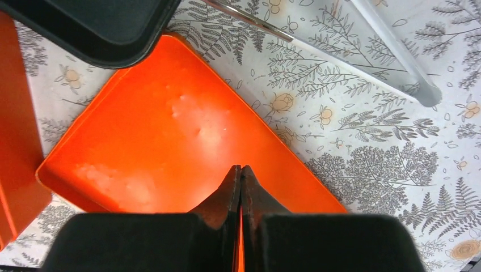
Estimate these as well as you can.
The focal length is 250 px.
Which way should the gripper drift, left or right, to bump into the orange box @ <25, 198>?
=> Left.
Which thirds line could the orange box @ <25, 198> reach without crossing the centre of the frame: right or left?
=> Left.
